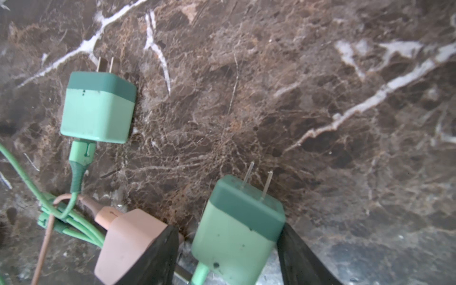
left/right shift for the green plug seen at column 241, row 216 (inches): 0.3 right
the pink plug seen at column 128, row 241 L/R of the fingertips: left
the pink plug seen at column 128, row 241 vertical alignment error from the tool axis, hand camera (inches): 0.4 down
